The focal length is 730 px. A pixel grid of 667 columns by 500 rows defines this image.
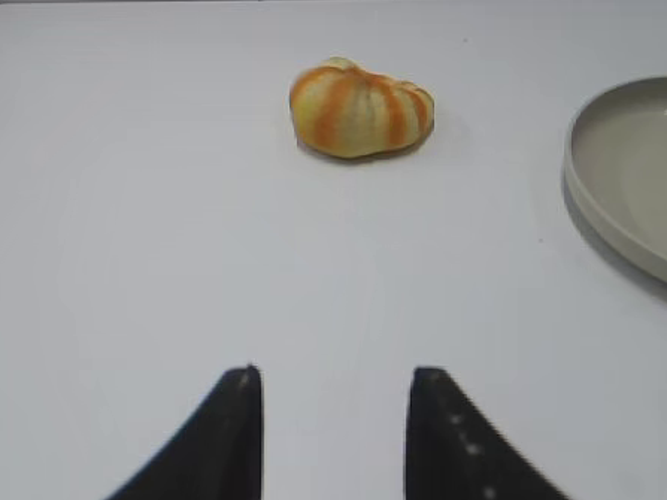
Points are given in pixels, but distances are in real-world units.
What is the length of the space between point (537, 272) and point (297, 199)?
152 mm

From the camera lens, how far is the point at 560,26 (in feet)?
1.984

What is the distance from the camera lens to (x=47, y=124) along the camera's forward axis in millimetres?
522

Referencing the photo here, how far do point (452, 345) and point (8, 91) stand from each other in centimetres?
38.9

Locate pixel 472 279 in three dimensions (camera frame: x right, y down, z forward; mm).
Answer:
(78, 17, 415)

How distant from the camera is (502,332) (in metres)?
0.390

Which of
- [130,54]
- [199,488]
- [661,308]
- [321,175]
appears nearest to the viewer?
[199,488]

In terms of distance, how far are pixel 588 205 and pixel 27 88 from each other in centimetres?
41.2

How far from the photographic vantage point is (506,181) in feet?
1.548

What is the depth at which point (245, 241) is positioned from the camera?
1.445ft

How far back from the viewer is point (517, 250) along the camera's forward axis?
0.431 m

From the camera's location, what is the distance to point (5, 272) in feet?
1.405

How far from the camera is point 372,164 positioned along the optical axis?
48.6cm

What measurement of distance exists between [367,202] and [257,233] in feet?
0.239

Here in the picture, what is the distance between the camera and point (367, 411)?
35.9 cm

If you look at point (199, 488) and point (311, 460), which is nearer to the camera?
point (199, 488)

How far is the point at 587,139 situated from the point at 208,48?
0.303 m

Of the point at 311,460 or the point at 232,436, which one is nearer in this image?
the point at 232,436

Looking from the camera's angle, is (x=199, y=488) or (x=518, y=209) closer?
(x=199, y=488)

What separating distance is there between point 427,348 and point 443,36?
0.312 meters

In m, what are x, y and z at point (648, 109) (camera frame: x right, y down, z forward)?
(0.211, -0.094, 0.497)

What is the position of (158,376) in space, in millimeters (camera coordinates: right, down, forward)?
(-90, 65, 377)

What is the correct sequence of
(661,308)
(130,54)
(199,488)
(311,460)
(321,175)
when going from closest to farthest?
(199,488) → (311,460) → (661,308) → (321,175) → (130,54)
